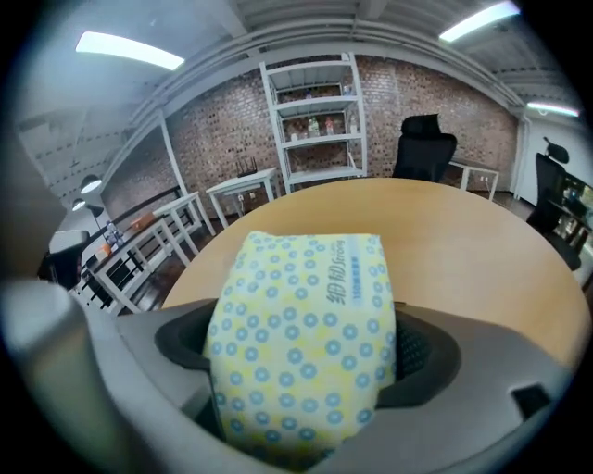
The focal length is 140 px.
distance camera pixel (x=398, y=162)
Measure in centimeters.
88.9 cm

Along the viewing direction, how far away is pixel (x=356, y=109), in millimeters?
1481 mm

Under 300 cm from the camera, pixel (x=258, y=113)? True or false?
true

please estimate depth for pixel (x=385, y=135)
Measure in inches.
64.8 in

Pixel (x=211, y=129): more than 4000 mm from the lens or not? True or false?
false

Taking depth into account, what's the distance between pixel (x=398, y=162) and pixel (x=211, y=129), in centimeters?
266.7 cm

